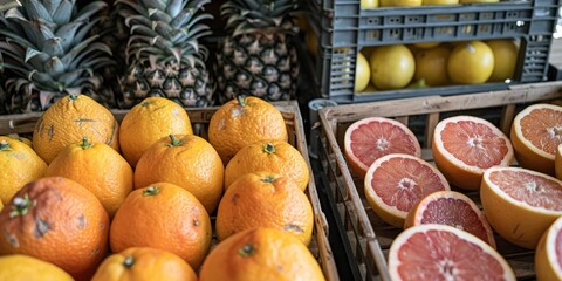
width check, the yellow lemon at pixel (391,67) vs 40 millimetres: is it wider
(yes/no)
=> yes
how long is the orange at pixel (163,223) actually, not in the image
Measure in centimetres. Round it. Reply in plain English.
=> Along its longest axis, the orange at pixel (163,223) measures 9 centimetres.
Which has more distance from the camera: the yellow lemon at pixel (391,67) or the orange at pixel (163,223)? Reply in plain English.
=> Checking the orange at pixel (163,223) against the yellow lemon at pixel (391,67), the farther from the camera turns out to be the yellow lemon.
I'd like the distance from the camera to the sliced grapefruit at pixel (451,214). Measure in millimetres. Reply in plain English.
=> The distance from the camera to the sliced grapefruit at pixel (451,214) is 832 millimetres.
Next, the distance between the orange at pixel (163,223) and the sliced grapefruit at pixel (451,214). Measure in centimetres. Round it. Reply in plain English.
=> Straight-line distance, the orange at pixel (163,223) to the sliced grapefruit at pixel (451,214): 29 centimetres.
